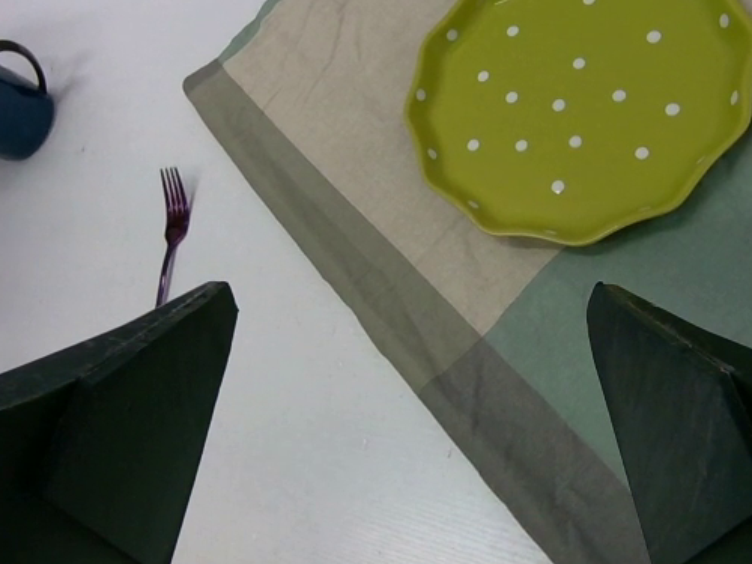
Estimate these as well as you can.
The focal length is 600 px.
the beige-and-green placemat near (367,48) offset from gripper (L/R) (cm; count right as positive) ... -3
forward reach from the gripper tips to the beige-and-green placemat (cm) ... 29
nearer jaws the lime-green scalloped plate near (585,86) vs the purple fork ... lime-green scalloped plate
